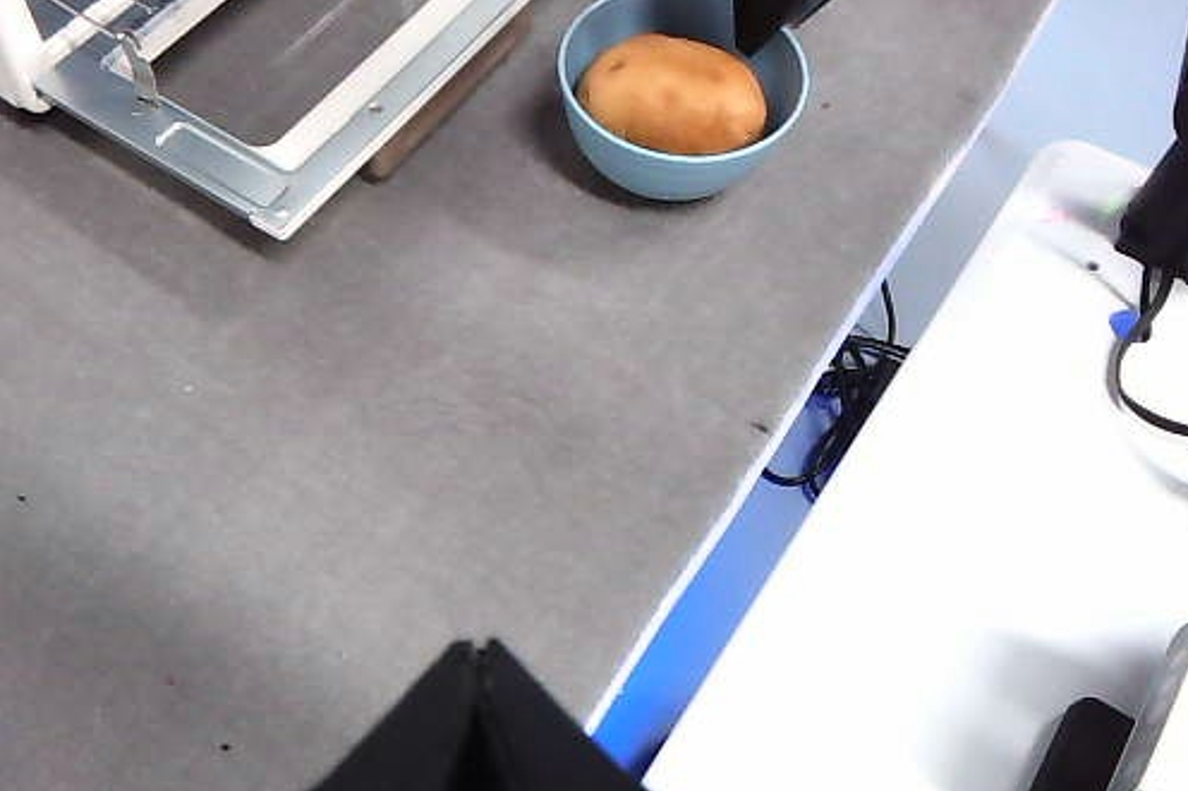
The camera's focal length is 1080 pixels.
Taking its longest dimension, the potato measures about 9 cm.
